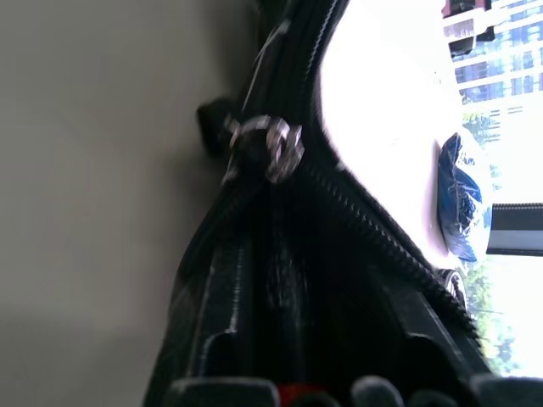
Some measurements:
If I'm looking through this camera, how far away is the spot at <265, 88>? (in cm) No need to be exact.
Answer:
8 cm
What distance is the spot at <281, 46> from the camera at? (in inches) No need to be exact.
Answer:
3 in
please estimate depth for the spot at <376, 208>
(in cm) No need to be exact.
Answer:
7 cm
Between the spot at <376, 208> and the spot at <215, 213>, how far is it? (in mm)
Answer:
34 mm
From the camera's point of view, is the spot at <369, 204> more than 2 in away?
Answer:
yes
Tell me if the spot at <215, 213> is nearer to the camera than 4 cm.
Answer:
no
